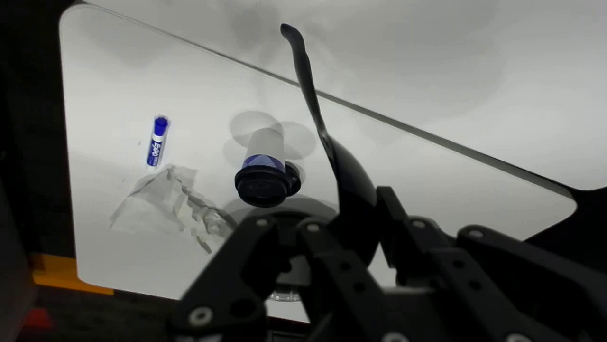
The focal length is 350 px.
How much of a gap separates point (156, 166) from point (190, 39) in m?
0.26

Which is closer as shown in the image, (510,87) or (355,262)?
(355,262)

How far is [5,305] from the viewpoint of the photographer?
7.139ft

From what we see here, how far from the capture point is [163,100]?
0.50m

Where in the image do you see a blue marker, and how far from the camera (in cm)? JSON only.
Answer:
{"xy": [156, 140], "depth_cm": 54.2}

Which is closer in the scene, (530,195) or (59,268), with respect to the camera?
(530,195)

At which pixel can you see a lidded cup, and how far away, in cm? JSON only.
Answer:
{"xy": [263, 166], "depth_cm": 46.9}

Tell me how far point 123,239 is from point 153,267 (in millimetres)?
147

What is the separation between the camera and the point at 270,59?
446 mm

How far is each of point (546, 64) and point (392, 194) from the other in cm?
42.5

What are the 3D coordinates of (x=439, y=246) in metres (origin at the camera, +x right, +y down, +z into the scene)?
(0.042, 0.023, 0.109)

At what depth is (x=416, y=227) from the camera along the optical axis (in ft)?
0.41

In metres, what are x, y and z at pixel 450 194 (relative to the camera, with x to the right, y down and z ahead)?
(0.268, 0.042, 0.647)

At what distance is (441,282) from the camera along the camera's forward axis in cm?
9.5

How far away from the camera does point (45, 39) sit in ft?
4.00

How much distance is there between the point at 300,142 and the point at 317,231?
0.44 meters

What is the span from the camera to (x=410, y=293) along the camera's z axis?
0.310 ft

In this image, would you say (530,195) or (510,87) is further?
(530,195)

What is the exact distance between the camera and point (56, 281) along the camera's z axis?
250.7 centimetres

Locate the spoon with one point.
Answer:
(308, 90)
